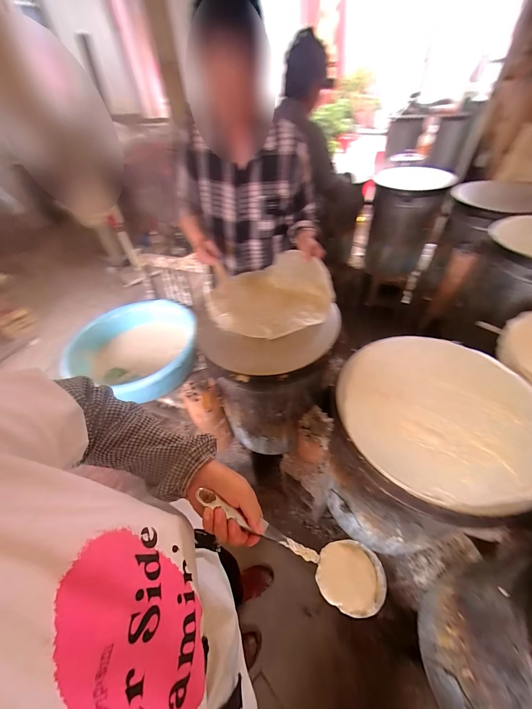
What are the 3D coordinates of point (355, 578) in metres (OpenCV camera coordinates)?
(0.141, 0.354, 0.428)

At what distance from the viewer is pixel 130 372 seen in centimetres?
118.4

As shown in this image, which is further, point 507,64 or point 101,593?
point 507,64

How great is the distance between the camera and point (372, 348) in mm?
662

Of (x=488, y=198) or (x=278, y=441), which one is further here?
(x=488, y=198)

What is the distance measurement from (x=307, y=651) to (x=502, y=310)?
1.470 m

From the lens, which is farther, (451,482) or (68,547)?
(451,482)

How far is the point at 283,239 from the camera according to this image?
3.378 feet

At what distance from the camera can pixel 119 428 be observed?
1.190 ft

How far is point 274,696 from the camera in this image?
0.913 metres

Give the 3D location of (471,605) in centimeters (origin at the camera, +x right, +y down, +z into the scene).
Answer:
(40.4, 49.4, 53.4)

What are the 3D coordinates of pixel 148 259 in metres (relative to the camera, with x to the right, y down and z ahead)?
(-0.539, -0.438, 1.247)

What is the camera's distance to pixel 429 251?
1890 millimetres

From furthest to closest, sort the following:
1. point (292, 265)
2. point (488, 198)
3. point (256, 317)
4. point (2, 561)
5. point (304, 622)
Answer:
point (488, 198) > point (304, 622) > point (292, 265) > point (256, 317) > point (2, 561)

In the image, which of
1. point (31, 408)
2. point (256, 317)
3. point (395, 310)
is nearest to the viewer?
point (31, 408)

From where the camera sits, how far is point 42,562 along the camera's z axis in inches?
7.06

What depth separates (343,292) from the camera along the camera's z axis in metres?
2.054

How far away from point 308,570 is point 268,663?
31.0cm

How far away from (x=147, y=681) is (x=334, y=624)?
1.137 m

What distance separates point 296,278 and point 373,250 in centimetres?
119.9

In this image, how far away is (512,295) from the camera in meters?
1.020

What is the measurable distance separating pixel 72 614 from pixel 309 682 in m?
1.230

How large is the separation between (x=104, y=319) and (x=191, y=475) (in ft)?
4.190
